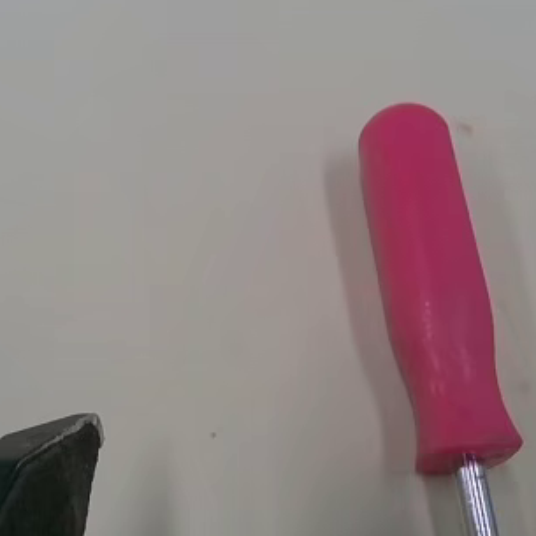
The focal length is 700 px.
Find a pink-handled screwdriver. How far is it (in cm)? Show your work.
Location: (429, 268)
Opposite edges: (417, 459), (520, 438)
Size in pixels = √((520 − 417)² + (459 − 438)²) = 105 px
True size ≈ 2.0 cm
Distance = focal length × true size ÷ size in pixels = 700 × 2.0 ÷ 105 = 13.3 cm
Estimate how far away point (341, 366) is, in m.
0.151
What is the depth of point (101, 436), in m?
0.106
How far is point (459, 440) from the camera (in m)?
0.130
